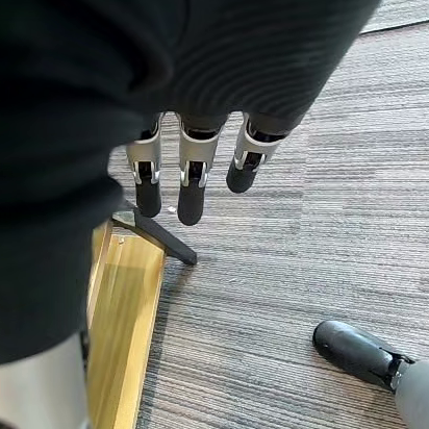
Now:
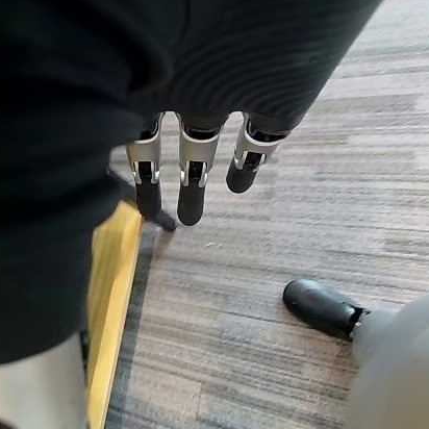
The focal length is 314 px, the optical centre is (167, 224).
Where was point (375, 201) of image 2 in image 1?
[407, 238]
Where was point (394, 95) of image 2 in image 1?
[421, 129]
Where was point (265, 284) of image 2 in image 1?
[292, 324]
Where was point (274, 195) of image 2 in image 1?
[299, 230]
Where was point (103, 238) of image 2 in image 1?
[124, 276]
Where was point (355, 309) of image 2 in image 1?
[393, 355]
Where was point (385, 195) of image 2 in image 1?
[418, 232]
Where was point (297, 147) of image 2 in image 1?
[322, 181]
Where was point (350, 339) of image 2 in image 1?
[391, 389]
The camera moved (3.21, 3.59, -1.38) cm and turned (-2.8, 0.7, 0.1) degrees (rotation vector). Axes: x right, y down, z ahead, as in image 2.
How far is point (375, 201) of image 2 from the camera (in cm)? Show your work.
Same point in image 1: (407, 238)
Lens distortion: small
Without the rotation = (407, 238) rotated by (2.8, -0.7, -0.1) degrees = (401, 222)
Shift in x = 401 - 375 = 26 px
Pixels from centre = 401 - 167 = 234 px
Depth = (focal length * move right - pixels from centre * move ahead) / shift = (314 * 3.21 - 234 * (-1.38)) / 26 = (1007.94 - (-322.92)) / 26 = 1330.86 / 26 = 51.2 cm
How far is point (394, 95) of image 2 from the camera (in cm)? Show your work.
Same point in image 1: (421, 129)
Lens distortion: small
Without the rotation = (421, 129) rotated by (2.8, -0.7, -0.1) degrees = (419, 113)
Shift in x = 419 - 394 = 25 px
Pixels from centre = 419 - 167 = 252 px
Depth = (focal length * move right - pixels from centre * move ahead) / shift = (314 * 3.21 - 252 * (-1.38)) / 25 = (1007.94 - (-347.76)) / 25 = 1355.7 / 25 = 54.2 cm
